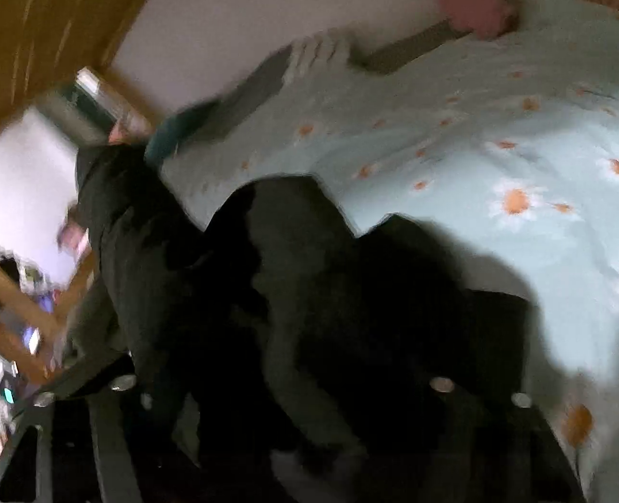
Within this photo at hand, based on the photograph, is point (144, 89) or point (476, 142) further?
point (144, 89)

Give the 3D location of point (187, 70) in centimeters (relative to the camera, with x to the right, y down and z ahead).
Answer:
(-53.9, -83.5, 108.2)

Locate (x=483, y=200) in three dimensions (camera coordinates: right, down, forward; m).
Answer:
(0.187, -0.054, 0.273)

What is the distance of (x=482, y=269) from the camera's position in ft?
0.767

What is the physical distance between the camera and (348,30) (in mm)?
854

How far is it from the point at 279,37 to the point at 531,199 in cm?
109.7

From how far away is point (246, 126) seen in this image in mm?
770

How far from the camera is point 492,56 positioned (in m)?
0.424

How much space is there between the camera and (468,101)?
396 millimetres

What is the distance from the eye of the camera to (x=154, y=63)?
40.93 inches

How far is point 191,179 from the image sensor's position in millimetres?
823

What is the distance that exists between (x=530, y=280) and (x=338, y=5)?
1069mm

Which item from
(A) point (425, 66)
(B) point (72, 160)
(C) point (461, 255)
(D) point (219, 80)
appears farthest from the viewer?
(B) point (72, 160)

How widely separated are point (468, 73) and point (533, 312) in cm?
50.0

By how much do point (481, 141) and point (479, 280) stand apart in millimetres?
207

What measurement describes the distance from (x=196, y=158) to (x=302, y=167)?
56.4 centimetres

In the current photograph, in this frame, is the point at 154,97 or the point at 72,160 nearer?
the point at 154,97

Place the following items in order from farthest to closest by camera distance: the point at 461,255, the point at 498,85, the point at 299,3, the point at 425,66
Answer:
1. the point at 299,3
2. the point at 425,66
3. the point at 498,85
4. the point at 461,255

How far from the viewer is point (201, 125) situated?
3.518 feet

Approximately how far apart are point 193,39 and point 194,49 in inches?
2.12

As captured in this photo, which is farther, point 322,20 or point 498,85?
point 322,20

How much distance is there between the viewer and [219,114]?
1021 millimetres

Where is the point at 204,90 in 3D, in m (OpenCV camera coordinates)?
(-0.476, -0.761, 1.173)
